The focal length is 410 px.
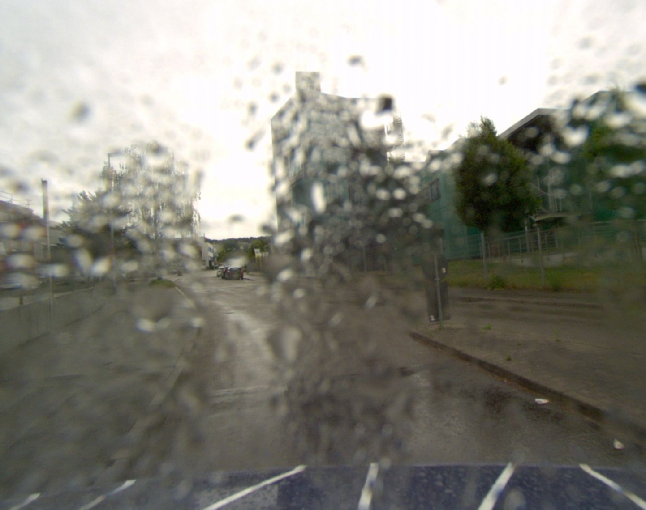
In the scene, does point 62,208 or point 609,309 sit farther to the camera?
point 62,208

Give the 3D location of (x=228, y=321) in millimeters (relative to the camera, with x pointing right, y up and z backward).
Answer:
(-2558, -1906, -12077)

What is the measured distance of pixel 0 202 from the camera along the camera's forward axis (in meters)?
45.0

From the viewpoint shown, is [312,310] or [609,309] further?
[312,310]

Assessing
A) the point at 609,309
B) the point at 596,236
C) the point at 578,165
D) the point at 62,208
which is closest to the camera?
the point at 609,309

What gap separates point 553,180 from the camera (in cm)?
2170

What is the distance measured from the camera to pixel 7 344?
7415mm

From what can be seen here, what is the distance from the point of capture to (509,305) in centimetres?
1156

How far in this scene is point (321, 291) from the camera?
887 inches

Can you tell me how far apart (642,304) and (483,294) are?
5122 mm

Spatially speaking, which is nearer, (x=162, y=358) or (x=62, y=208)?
(x=162, y=358)

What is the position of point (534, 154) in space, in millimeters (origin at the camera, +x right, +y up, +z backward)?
(14223, 6728, -25590)

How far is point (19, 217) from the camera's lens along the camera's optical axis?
4987 centimetres

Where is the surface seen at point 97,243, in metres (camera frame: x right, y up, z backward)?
(-18.88, 0.94, -38.07)

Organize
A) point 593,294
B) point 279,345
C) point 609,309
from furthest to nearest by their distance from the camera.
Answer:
point 593,294, point 609,309, point 279,345

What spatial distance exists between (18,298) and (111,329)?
2.78m

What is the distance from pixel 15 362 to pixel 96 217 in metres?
34.0

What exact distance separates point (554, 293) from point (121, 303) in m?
18.0

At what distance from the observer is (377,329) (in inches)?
356

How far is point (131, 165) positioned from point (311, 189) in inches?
707

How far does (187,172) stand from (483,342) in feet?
128

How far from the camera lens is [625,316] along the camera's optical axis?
8885 millimetres

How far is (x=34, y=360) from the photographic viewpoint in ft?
24.2
